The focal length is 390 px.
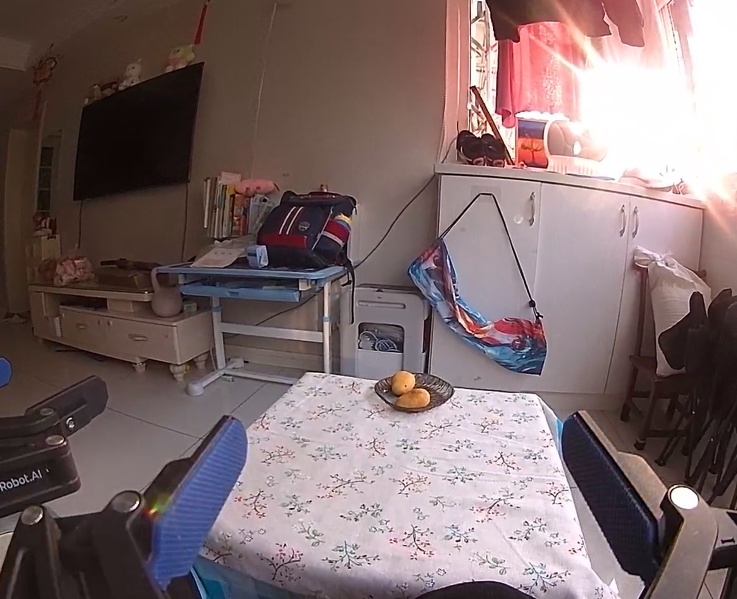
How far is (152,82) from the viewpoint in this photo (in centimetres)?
184.2

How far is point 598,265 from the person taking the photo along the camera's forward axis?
1.35m

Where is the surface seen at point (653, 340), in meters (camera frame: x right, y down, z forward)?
(1.145, 0.160, 1.261)

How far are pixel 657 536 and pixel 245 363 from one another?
2.05 meters

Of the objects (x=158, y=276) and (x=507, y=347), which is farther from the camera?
(x=158, y=276)

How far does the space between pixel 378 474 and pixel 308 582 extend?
198mm

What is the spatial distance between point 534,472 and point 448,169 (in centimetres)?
121.3

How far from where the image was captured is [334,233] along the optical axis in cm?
142.4

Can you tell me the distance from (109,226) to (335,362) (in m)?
1.82

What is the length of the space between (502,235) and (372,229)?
603mm

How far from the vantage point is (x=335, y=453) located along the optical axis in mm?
541

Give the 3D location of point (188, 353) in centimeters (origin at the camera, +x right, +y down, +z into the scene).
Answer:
(-88.4, 25.3, 174.3)

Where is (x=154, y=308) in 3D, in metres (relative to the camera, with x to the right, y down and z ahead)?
(-1.061, 0.036, 1.717)

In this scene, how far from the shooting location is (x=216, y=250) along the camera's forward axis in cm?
158.6

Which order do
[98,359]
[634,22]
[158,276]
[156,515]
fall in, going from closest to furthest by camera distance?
[156,515] → [634,22] → [158,276] → [98,359]

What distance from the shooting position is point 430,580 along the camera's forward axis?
30.0cm

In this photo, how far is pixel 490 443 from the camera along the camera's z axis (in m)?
0.56

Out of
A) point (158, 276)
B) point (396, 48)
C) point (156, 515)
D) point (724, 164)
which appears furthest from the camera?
point (158, 276)

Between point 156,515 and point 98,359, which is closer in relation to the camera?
point 156,515

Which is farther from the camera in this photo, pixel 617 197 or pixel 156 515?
pixel 617 197

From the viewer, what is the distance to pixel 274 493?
436mm

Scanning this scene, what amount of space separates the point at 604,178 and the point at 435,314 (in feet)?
3.00

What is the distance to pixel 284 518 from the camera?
0.39m
